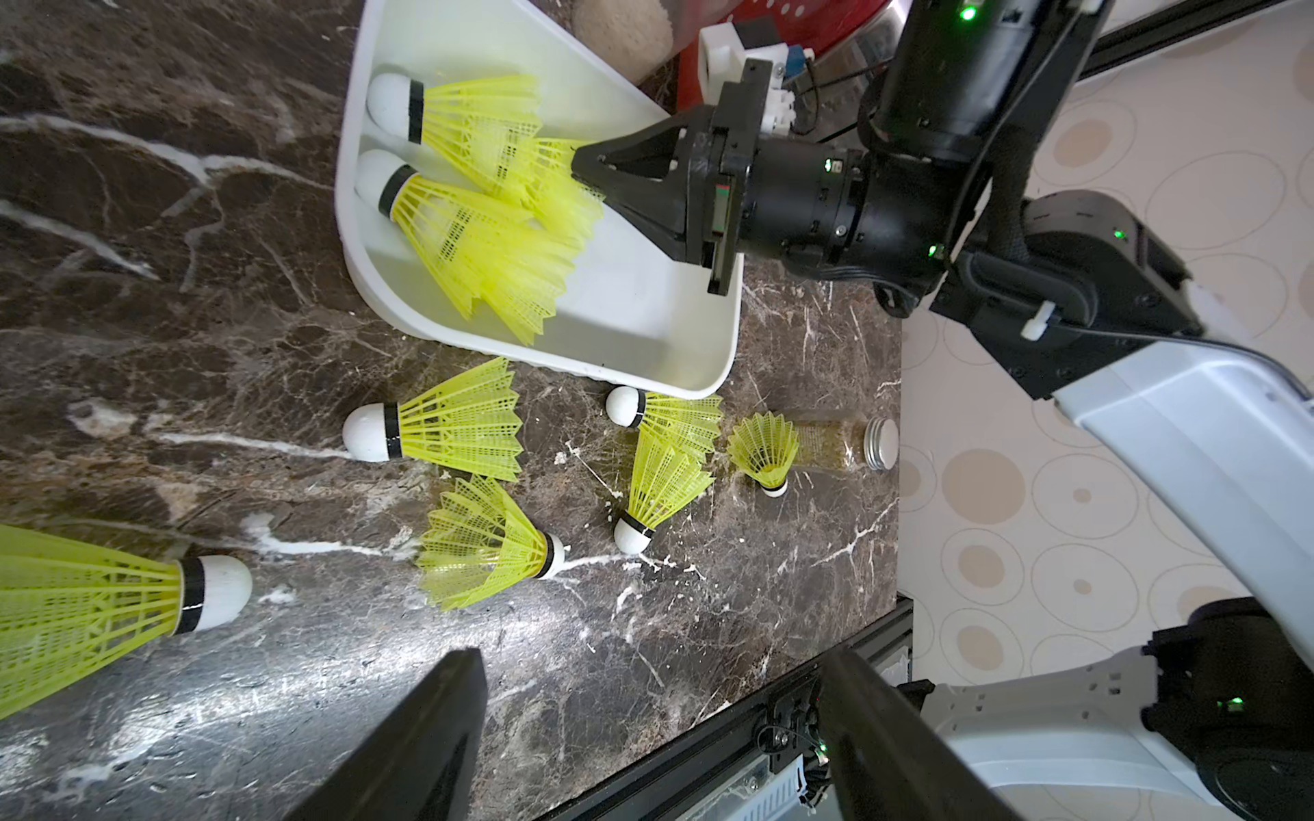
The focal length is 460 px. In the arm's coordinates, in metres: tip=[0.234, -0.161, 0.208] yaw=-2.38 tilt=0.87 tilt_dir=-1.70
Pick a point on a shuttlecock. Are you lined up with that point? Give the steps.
Shuttlecock: pixel (157, 596)
Spot straight below the gripper: (394, 523)
Error right in the image ≈ -0.083 m
Error up in the image ≈ -0.010 m
Image right, in the arm's axes = (cos(yaw), sin(yaw)) = (cos(-2.38), sin(-2.38)) = (-0.724, -0.690)
Image up, in the arm's axes = (-sin(yaw), cos(yaw)) = (0.690, -0.724)
Move = error right × image right + error up × image up = -0.083 × (-0.724, -0.690) + (-0.010) × (0.690, -0.724) = (0.053, 0.065) m
New position = tip + move = (0.234, -0.161) + (0.053, 0.065) = (0.287, -0.096) m
Length of the move = √(0.053² + 0.065²) = 0.084 m
Lined up (within 0.02 m)? 0.084 ≥ 0.02, so no
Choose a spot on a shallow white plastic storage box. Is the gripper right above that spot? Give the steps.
Shallow white plastic storage box: pixel (640, 329)
Spot straight below the gripper: (394, 523)
Error right in the image ≈ 0.168 m
Error up in the image ≈ 0.117 m
Image right, in the arm's axes = (cos(yaw), sin(yaw)) = (cos(-2.38), sin(-2.38)) = (-0.724, -0.690)
Image up, in the arm's axes = (-sin(yaw), cos(yaw)) = (0.690, -0.724)
Move = error right × image right + error up × image up = 0.168 × (-0.724, -0.690) + 0.117 × (0.690, -0.724) = (-0.041, -0.201) m
New position = tip + move = (0.234, -0.161) + (-0.041, -0.201) = (0.193, -0.362) m
Length of the move = √((-0.041)² + (-0.201)²) = 0.205 m
Lined up (within 0.02 m)? 0.205 ≥ 0.02, so no
